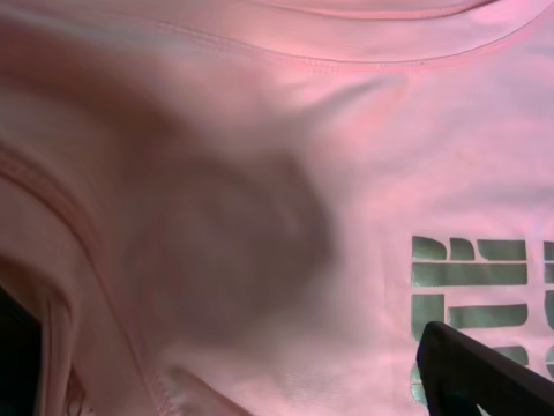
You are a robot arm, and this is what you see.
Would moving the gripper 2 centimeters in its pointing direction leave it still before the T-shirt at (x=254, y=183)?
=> Yes.
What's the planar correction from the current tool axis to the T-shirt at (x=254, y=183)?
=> 0.8 centimeters to the right, 2.6 centimeters up.
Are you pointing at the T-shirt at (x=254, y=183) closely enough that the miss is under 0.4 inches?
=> No.
